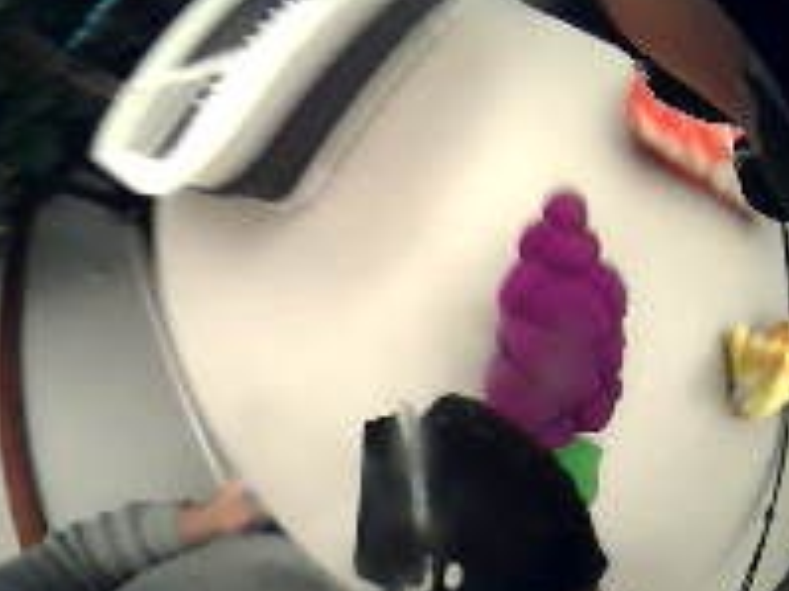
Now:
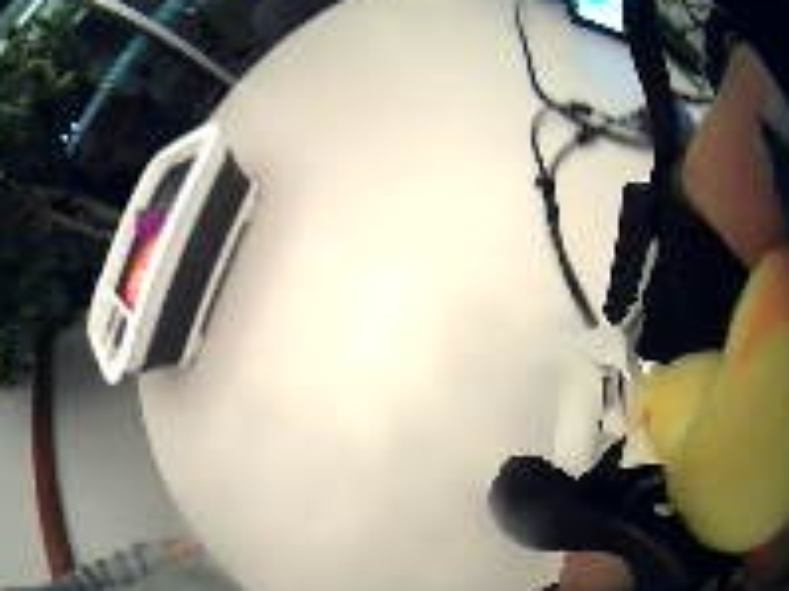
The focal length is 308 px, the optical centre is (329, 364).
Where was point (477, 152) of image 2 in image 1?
out of view
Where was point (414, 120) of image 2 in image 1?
out of view
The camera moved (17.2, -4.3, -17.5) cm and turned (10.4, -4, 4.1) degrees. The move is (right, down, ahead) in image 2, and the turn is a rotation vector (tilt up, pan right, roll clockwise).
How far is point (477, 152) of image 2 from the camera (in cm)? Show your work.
In image 1: out of view, so can't triangulate
Depth ≈ 24.1 cm
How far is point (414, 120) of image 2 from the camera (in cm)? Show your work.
In image 1: out of view, so can't triangulate
Depth ≈ 28.7 cm
